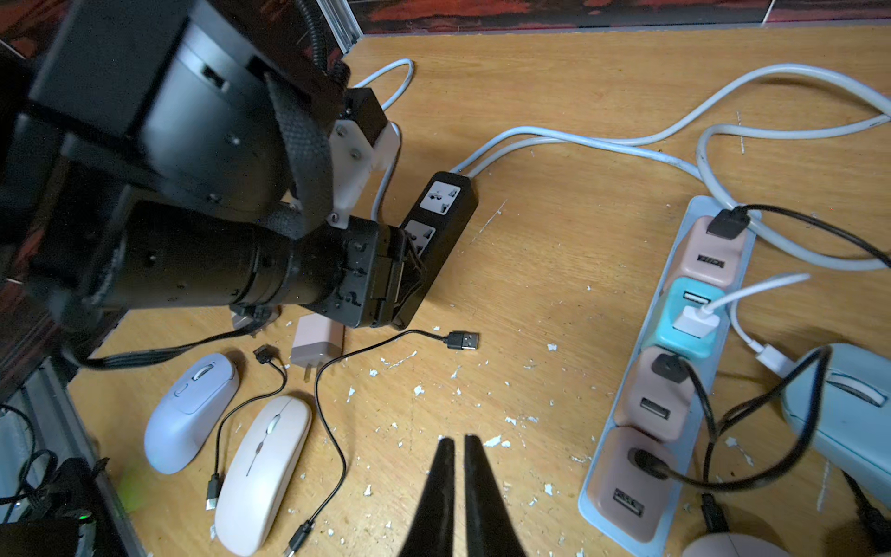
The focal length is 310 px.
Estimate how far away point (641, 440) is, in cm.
15.0
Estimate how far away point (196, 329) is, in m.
0.392
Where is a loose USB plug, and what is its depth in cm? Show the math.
Location: (462, 339)
Opposite edges: (442, 340), (479, 340)
Apparent size = 479 - 442 = 37 px
Actual size ~ 3.2 cm
Depth = focal length * actual size / apparent size = 310 * 3.2 / 37 = 26.8 cm
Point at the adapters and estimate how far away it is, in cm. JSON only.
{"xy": [648, 400], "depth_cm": 15.5}
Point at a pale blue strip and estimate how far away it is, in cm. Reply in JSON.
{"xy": [694, 207], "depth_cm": 23.7}
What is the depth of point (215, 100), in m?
0.099
